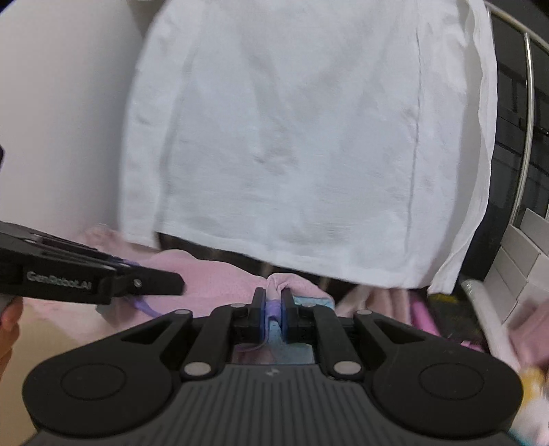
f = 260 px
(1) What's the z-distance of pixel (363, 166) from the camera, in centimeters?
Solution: 39.5 centimeters
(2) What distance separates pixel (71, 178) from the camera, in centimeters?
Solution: 52.5 centimeters
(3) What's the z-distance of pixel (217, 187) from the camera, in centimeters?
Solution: 49.4 centimeters
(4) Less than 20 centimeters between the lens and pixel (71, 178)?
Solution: Nope
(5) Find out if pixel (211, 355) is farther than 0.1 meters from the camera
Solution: Nope
